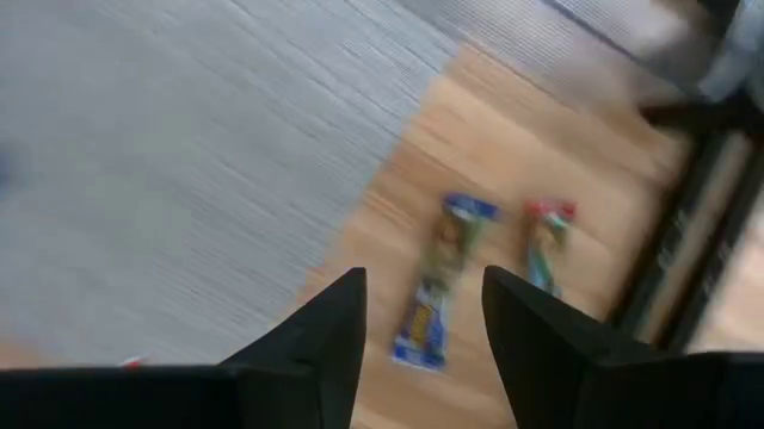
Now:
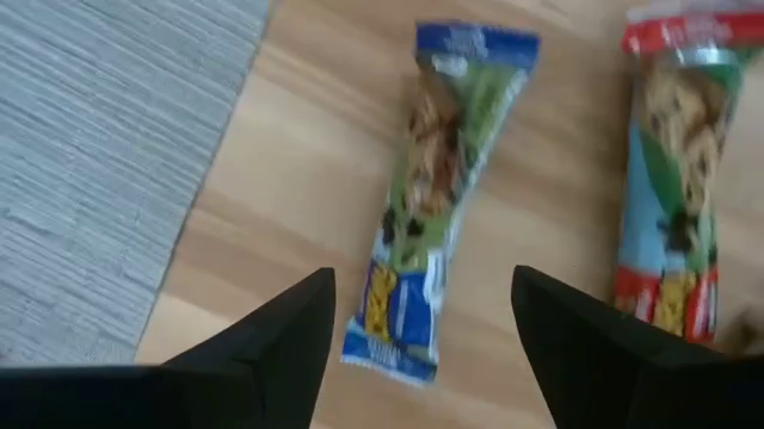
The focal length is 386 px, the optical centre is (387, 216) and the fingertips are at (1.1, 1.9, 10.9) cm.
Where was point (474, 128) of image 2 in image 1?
[469, 242]
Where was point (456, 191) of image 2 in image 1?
[460, 270]
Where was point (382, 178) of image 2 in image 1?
[421, 260]
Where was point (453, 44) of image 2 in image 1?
[462, 205]
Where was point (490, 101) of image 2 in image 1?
[476, 231]
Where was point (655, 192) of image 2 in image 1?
[539, 272]
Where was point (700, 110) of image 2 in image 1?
[553, 240]
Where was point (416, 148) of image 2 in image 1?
[445, 248]
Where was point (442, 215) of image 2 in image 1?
[454, 281]
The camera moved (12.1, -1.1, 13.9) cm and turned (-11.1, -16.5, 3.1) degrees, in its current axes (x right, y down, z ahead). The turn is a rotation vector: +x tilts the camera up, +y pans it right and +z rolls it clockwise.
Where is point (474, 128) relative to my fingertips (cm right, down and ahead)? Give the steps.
Same point in image 1: (469, 242)
Lens distortion: small
Corrected for the turn = (469, 242) rotated by (11.1, 16.5, -3.1) degrees = (597, 157)
Parallax in x = 597 - 474 = 123 px
Pixels from centre = 597 - 387 = 210 px
Depth = (focal length · move right - pixels from centre · move ahead) / parallax = (386 · 12.1 - 210 · 13.9) / 123 = (4670.6 - 2919) / 123 = 1751.6 / 123 = 14.2 cm
Right of the camera = (x - centre x) · depth / focal length = (474 - 387) · 14.2 / 386 = 3.2 cm
Down from the camera = (y - centre y) · depth / focal length = (128 - 216) · 14.2 / 386 = -3.2 cm
Offset = (right, down, depth) - fingertips = (3.2, -3.2, 14.2) - (1.1, 1.9, 10.9) = (2.1, -5.1, 3.3) cm
Would closing now pinch that exact spot? no
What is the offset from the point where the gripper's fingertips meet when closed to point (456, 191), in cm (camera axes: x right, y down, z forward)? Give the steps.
Same point in image 1: (460, 270)
Lens distortion: small
Corrected for the turn = (460, 270) rotated by (11.1, 16.5, -3.1) degrees = (586, 188)
Parallax in x = 586 - 456 = 130 px
Pixels from centre = 586 - 387 = 199 px
Depth = (focal length · move right - pixels from centre · move ahead) / parallax = (386 · 12.1 - 199 · 13.9) / 130 = (4670.6 - 2766.1) / 130 = 1904.5 / 130 = 14.7 cm
Right of the camera = (x - centre x) · depth / focal length = (456 - 387) · 14.7 / 386 = 2.6 cm
Down from the camera = (y - centre y) · depth / focal length = (191 - 216) · 14.7 / 386 = -1.0 cm
Offset = (right, down, depth) - fingertips = (2.6, -1.0, 14.7) - (1.1, 1.9, 10.9) = (1.5, -2.9, 3.8) cm
Would closing now pinch that exact spot? no
